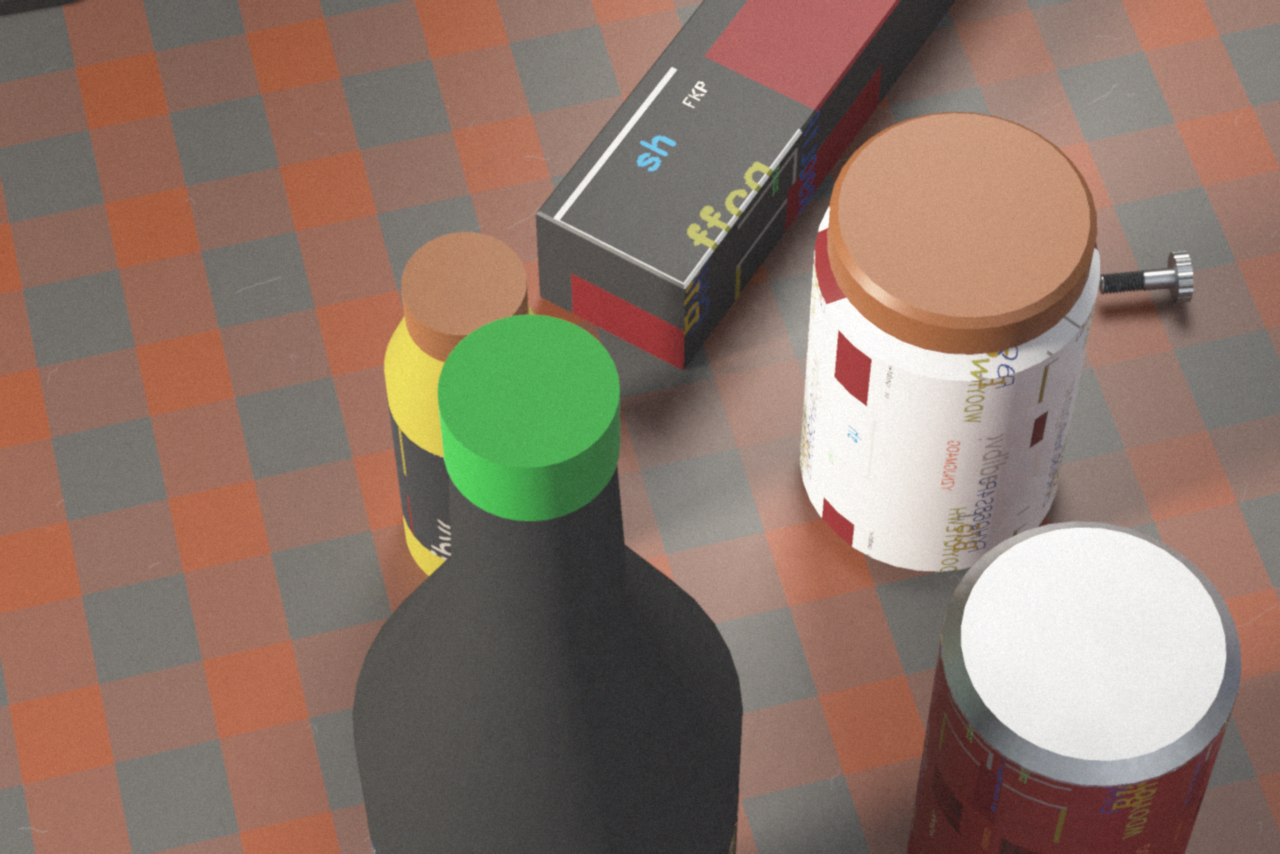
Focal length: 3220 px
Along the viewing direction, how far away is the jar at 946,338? Roughly 0.763 m.
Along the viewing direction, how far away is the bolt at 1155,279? Roughly 0.896 m.
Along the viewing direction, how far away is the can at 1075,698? Roughly 0.700 m.
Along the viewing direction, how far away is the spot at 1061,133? Roughly 0.935 m.
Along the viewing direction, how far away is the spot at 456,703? Roughly 0.589 m.
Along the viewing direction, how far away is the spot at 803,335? Roughly 0.898 m.
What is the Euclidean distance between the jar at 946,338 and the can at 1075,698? Roughly 0.104 m.
